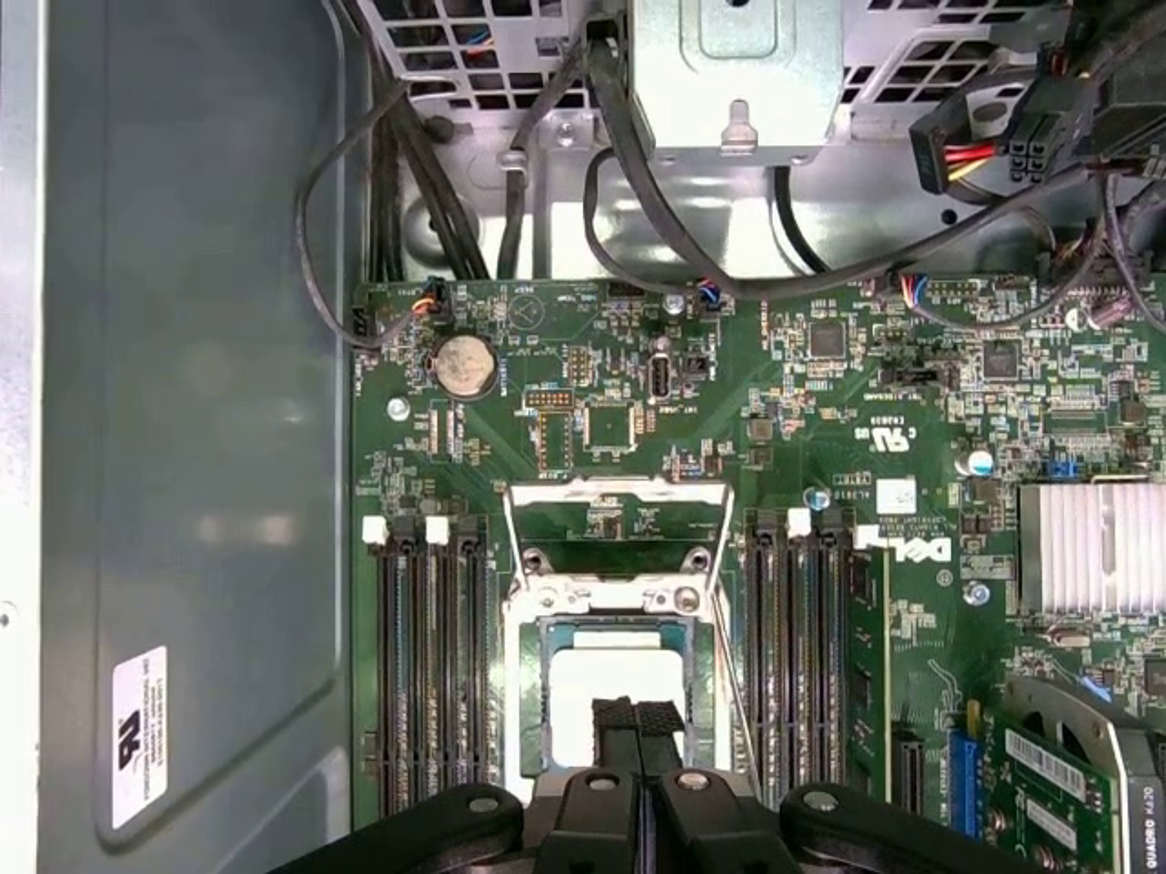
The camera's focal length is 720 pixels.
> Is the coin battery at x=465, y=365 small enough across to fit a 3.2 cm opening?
Yes
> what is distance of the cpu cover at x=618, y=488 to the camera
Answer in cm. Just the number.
24.3
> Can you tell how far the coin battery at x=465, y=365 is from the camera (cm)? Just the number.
24.1
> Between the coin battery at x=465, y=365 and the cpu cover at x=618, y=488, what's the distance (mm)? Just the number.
66
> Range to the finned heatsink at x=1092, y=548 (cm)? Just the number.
23.0
